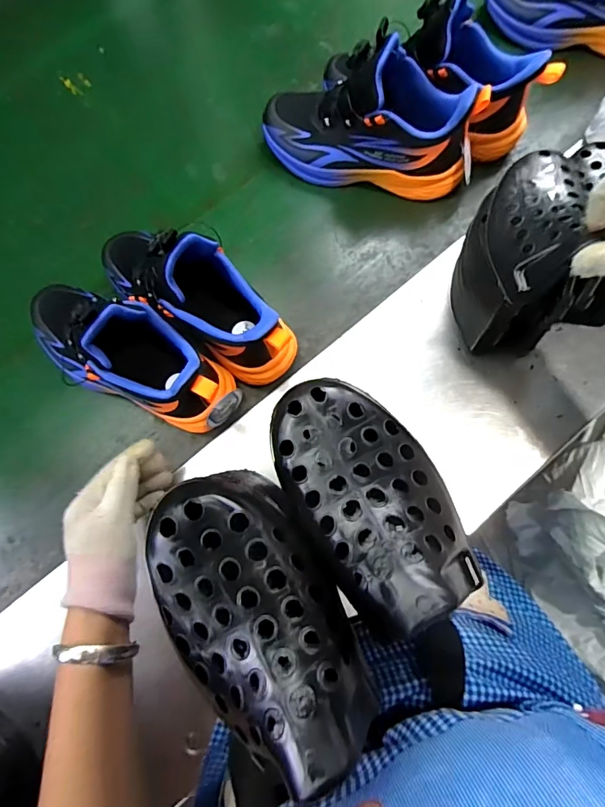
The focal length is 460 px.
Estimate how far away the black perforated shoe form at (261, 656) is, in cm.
21.6
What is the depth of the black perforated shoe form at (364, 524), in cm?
24.0
